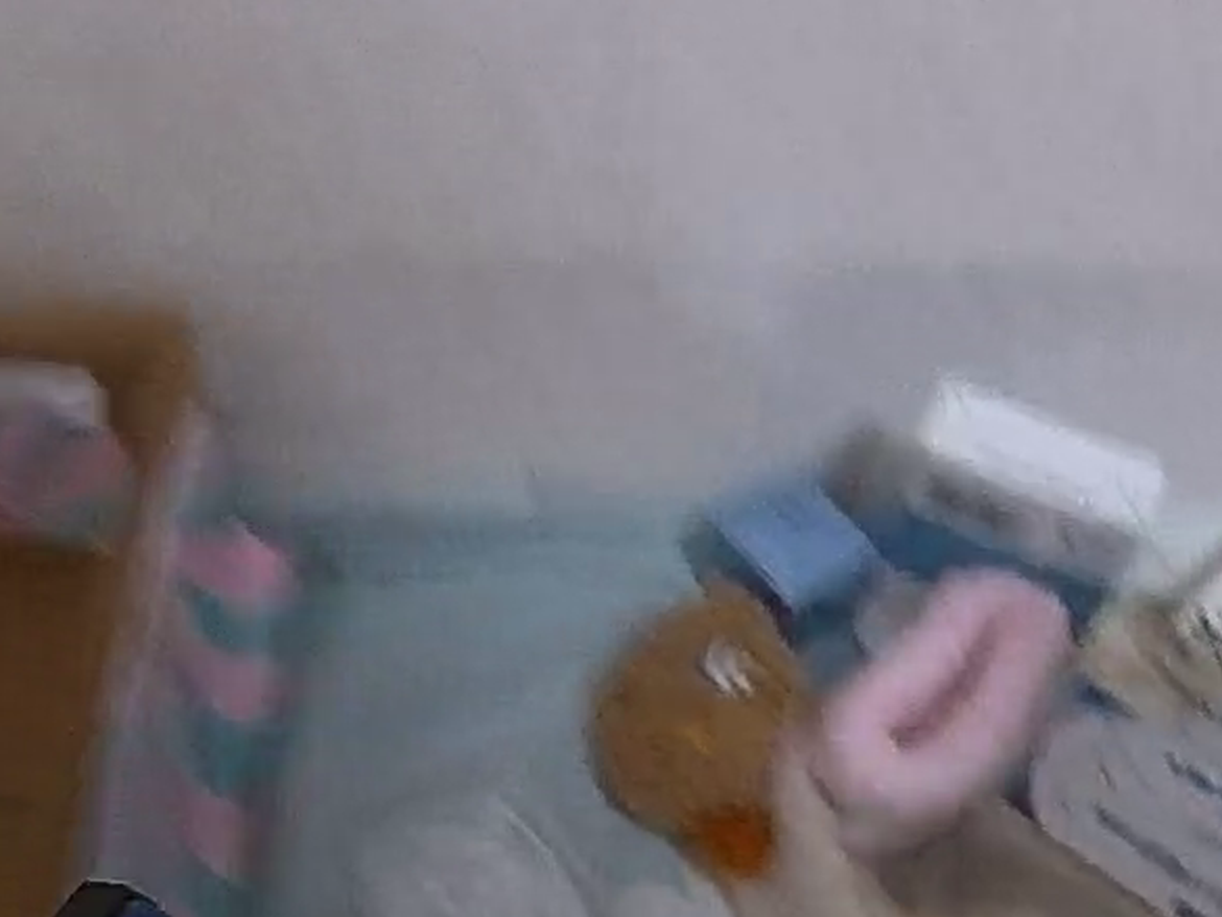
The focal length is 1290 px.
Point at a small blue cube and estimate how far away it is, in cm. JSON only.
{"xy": [788, 544], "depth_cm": 39.2}
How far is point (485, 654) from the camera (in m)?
0.40
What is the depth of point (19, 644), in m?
0.36
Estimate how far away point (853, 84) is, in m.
0.31
